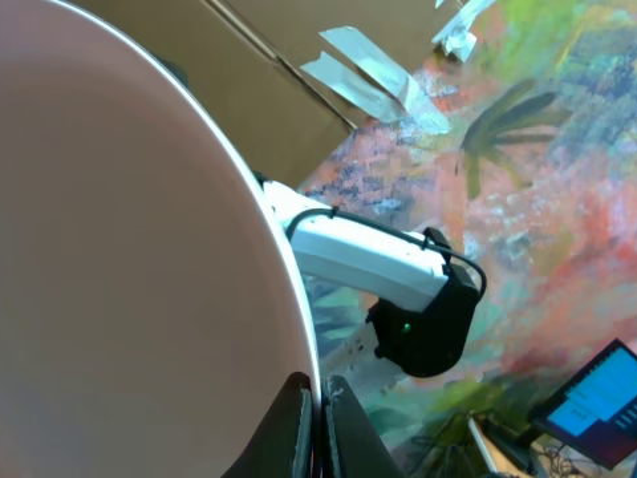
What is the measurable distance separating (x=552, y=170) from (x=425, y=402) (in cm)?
82.5

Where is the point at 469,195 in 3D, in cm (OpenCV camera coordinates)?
(35.8, -10.3, 102.6)

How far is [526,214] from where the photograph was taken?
1.069 m

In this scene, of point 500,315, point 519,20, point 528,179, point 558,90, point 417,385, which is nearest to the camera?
point 519,20

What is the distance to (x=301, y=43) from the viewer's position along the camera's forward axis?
813 millimetres

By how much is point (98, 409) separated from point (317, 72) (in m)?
0.800

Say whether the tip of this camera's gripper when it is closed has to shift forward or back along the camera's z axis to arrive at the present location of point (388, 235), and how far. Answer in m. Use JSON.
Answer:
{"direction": "forward", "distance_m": 0.291}

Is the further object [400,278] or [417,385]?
[417,385]

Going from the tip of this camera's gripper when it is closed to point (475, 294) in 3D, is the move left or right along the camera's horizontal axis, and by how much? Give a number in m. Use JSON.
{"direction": "right", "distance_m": 0.145}

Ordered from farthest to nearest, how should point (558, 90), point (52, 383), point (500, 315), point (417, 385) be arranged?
point (417, 385)
point (500, 315)
point (558, 90)
point (52, 383)

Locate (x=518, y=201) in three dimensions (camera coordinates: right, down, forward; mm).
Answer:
(485, -92, 1047)

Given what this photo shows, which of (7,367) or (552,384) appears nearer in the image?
(7,367)

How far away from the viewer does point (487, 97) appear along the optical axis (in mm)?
914

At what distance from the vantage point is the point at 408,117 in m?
0.918

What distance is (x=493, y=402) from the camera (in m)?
1.441

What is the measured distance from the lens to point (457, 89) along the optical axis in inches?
35.43

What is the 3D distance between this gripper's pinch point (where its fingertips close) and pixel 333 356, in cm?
40.7

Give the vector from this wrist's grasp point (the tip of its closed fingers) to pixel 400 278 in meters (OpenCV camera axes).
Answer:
(0.074, 0.001, 0.291)

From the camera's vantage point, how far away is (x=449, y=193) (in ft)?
3.336

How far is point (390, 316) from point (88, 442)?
327mm

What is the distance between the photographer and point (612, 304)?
1.258 metres

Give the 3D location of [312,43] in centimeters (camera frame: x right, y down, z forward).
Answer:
(-1.2, -37.0, 81.4)

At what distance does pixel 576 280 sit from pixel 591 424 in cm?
45.7

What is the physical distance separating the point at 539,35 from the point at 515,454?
1222mm

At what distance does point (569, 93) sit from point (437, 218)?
0.387 metres

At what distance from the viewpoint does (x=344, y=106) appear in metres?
0.880

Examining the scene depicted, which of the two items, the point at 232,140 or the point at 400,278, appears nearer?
the point at 400,278
